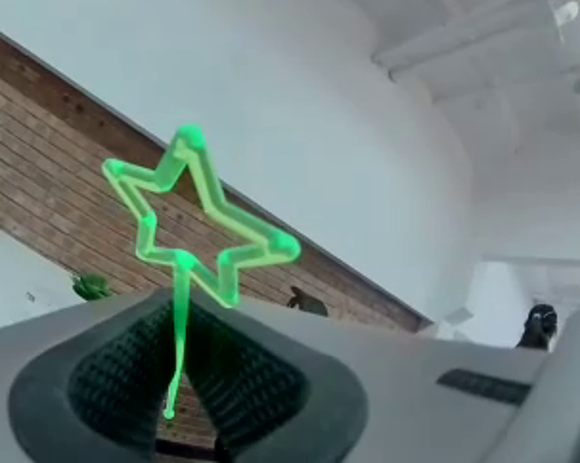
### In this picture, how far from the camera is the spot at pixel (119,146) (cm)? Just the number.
106.8

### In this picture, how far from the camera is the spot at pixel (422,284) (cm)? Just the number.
240.3

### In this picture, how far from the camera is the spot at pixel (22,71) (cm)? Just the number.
72.5

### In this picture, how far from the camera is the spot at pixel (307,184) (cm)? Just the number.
157.0

